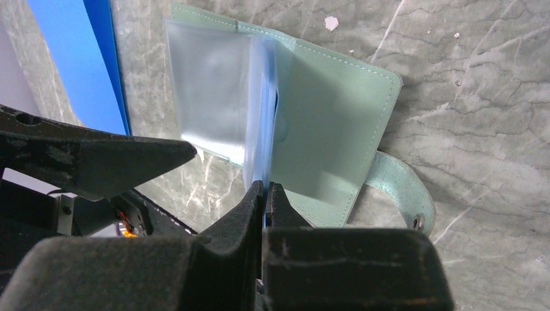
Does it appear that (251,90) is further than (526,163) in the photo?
Yes

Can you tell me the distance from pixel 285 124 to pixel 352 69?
0.055 metres

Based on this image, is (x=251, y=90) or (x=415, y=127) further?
(x=251, y=90)

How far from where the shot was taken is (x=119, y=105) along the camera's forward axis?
0.988 ft

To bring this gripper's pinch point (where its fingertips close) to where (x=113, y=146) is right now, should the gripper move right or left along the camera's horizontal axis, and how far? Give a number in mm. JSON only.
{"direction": "left", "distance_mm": 83}

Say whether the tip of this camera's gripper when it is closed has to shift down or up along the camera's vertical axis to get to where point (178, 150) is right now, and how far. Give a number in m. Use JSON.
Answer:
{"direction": "up", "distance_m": 0.021}

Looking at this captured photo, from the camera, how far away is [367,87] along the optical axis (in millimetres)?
138

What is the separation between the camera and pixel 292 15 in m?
0.148

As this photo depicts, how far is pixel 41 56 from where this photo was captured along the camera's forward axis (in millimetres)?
420

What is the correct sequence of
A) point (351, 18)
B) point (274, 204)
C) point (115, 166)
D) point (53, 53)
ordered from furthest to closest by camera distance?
1. point (53, 53)
2. point (115, 166)
3. point (351, 18)
4. point (274, 204)

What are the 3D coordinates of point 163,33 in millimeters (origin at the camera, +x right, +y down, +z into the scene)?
(-92, -95, 220)

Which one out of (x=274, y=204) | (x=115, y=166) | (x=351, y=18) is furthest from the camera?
(x=115, y=166)

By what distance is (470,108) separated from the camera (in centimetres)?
11.6

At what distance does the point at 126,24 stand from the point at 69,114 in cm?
28.2

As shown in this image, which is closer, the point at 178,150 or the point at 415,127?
the point at 415,127

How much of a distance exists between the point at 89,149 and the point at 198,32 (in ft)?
0.334

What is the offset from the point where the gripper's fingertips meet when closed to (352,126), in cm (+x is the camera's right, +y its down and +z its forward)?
(4.4, -3.3, 0.1)

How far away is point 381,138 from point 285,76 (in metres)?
0.065

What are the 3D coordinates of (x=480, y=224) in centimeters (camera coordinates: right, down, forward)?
(9.4, 3.3, 13.1)

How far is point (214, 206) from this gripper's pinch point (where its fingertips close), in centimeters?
14.1

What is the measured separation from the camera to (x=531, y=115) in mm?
105

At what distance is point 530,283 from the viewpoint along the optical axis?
0.127 meters

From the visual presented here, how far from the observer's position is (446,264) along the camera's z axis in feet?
0.487

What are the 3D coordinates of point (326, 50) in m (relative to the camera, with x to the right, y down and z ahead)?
(0.024, -0.053, 0.144)

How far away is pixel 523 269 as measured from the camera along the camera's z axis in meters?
0.127

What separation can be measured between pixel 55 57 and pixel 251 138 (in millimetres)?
337

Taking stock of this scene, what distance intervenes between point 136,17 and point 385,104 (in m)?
0.218
